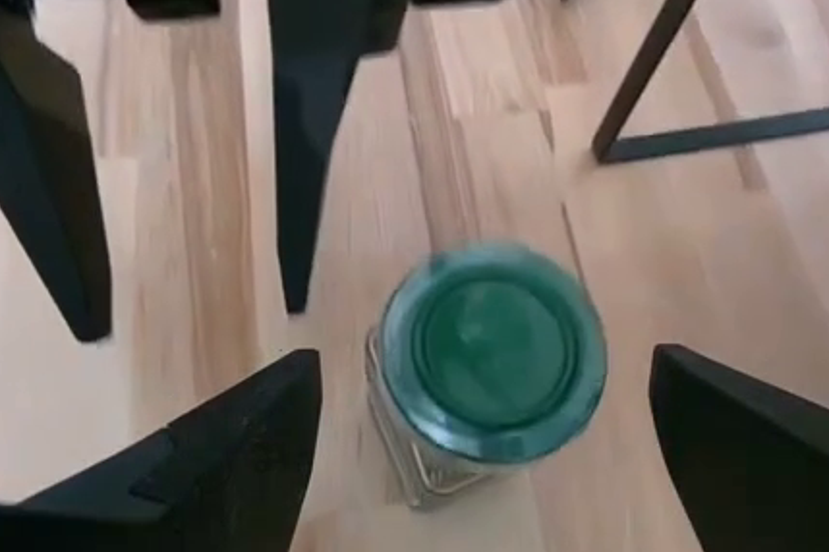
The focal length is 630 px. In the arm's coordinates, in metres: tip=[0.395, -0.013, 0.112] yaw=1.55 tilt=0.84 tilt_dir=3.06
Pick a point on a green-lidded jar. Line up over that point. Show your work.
Green-lidded jar: pixel (491, 361)
Going straight down, the gripper lands at: (483, 394)
Offset right in the image ≈ 0.002 m
Offset up in the image ≈ 0.006 m
Image right, in the arm's axes = (cos(yaw), sin(yaw)) = (cos(1.55), sin(1.55)) = (0.021, 1.000)
Image up, in the arm's axes = (-sin(yaw), cos(yaw)) = (-1.000, 0.021)
Move = offset right × image right + offset up × image up = 0.002 × (0.021, 1.000) + 0.006 × (-1.000, 0.021) = (-0.006, 0.002) m
Target = tip + move = (0.395, -0.013) + (-0.006, 0.002) = (0.389, -0.011) m
Length of the move = √((-0.006)² + 0.002²) = 0.006 m
Lined up to begin with (within 0.02 m)? 0.006 < 0.02, so yes
